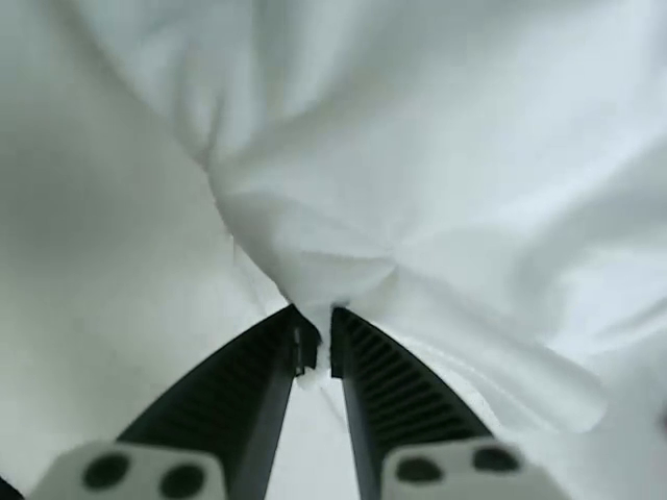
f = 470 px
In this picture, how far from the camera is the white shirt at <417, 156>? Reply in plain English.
Roughly 6.1 inches from the viewpoint.
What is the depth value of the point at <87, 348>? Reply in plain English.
About 7.1 inches.
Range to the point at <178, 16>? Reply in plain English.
I'd estimate 5.5 inches.
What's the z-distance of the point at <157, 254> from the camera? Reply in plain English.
Its depth is about 6.5 inches.
